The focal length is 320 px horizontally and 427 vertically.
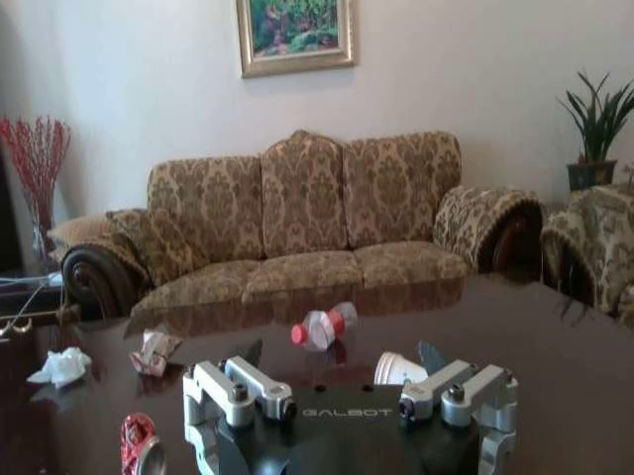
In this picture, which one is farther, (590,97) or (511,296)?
(590,97)

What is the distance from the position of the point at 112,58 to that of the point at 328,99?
1.522 meters

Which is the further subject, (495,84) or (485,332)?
(495,84)

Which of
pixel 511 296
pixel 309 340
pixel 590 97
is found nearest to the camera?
pixel 309 340

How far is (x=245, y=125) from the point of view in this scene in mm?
2284

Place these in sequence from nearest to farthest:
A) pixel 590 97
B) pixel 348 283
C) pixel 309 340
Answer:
pixel 309 340 → pixel 348 283 → pixel 590 97

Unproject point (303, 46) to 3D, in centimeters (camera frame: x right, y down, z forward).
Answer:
(-11.2, -101.1, 222.3)

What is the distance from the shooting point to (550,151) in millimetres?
2269

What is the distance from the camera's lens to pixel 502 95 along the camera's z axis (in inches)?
88.10

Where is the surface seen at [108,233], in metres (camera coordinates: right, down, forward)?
(-1.052, -0.028, 1.589)

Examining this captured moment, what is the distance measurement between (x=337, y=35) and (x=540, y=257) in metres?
1.615

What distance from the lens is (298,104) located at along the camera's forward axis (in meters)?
2.272

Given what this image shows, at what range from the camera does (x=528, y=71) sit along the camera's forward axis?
2216mm

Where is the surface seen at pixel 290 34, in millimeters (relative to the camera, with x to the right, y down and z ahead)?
(-200, -1067, 2209)

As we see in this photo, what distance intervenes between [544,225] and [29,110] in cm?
323.8

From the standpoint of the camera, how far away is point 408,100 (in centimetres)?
225.6

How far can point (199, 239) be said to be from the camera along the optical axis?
6.520 feet

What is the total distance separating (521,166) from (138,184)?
276.7cm

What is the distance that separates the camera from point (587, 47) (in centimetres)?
218.5

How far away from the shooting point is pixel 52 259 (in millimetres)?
2130

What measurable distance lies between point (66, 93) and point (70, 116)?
117mm

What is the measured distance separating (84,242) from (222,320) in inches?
38.82
